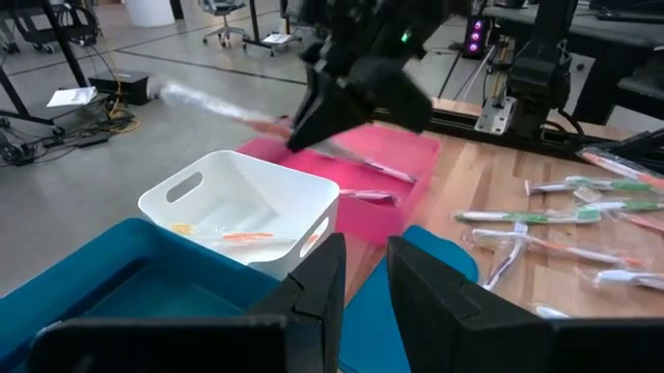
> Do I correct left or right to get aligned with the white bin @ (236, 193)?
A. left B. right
A
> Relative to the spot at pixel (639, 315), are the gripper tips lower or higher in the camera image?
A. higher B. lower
A
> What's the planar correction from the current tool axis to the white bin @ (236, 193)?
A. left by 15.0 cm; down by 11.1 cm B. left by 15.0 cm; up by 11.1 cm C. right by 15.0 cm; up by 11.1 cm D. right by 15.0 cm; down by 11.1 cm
A
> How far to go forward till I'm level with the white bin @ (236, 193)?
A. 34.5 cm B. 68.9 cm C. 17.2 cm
A
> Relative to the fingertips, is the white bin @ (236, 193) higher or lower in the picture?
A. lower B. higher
B
